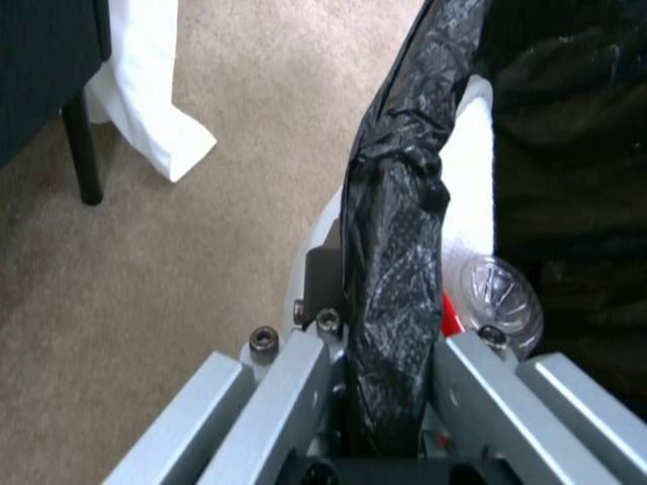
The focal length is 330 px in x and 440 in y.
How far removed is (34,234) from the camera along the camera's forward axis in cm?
42.0

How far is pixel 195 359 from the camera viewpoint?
450mm

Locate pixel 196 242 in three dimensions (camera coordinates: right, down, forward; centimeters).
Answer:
(-19.4, 0.2, 50.6)

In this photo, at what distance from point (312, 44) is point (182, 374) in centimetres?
62.2

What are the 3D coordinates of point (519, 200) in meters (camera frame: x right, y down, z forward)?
(0.127, -0.020, 0.213)

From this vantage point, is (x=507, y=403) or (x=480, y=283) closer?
(x=507, y=403)

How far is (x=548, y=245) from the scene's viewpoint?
213 mm

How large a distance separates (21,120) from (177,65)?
0.38m

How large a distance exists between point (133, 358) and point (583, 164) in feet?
1.57

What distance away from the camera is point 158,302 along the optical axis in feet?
1.49

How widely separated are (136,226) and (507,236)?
470 mm

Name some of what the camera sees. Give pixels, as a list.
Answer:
- black bag (394, 269)

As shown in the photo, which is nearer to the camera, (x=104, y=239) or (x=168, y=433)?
(x=168, y=433)

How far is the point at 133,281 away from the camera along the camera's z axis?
1.477ft

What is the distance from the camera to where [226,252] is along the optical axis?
0.52 m

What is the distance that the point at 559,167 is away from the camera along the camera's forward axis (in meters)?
0.19

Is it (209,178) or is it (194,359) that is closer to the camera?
(194,359)

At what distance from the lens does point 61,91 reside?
0.953 ft
